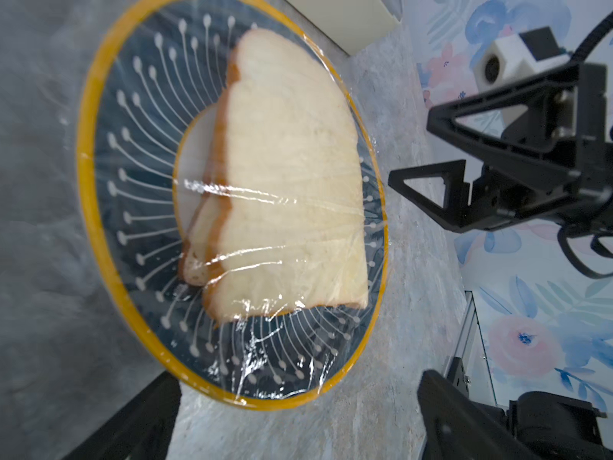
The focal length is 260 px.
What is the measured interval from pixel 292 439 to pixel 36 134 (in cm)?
19.6

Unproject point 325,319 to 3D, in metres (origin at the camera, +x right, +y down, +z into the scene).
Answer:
(0.011, 0.053, 0.160)

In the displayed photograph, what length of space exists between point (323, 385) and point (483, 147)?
161mm

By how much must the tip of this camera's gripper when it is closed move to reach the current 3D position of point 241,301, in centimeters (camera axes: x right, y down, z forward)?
(-2.4, -2.5, 0.7)

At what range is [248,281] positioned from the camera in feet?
0.338

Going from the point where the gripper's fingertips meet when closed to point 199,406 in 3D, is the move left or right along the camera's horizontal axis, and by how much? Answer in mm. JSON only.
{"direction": "left", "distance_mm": 51}

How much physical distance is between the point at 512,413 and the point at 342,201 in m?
0.378

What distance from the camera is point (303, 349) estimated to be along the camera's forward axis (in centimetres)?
14.6

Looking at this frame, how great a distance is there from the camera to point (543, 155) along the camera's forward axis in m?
0.150

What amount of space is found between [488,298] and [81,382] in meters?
0.706

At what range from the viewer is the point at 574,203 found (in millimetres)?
160

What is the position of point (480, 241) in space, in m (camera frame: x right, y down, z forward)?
(0.380, 0.025, 0.571)

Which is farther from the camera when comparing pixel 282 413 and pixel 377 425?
pixel 377 425

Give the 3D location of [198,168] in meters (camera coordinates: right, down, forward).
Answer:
(-0.046, -0.024, 0.107)

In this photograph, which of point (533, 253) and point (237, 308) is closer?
point (237, 308)

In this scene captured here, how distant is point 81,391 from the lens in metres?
0.094

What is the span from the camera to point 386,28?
264 mm

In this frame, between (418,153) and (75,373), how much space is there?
489mm

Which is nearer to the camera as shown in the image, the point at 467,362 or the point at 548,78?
the point at 548,78

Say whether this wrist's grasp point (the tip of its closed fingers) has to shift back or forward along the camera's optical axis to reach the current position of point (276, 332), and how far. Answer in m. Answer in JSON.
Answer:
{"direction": "forward", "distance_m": 0.039}

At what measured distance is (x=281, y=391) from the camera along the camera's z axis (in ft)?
0.421

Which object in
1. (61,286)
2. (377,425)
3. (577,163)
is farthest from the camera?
(377,425)

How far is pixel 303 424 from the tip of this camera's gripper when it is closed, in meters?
0.106

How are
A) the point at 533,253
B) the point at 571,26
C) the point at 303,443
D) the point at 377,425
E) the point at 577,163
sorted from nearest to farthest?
the point at 577,163
the point at 303,443
the point at 377,425
the point at 571,26
the point at 533,253

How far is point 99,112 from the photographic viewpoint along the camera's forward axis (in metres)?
0.090

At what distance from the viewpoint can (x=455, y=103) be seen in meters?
0.164

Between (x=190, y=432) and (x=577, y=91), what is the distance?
0.258 metres
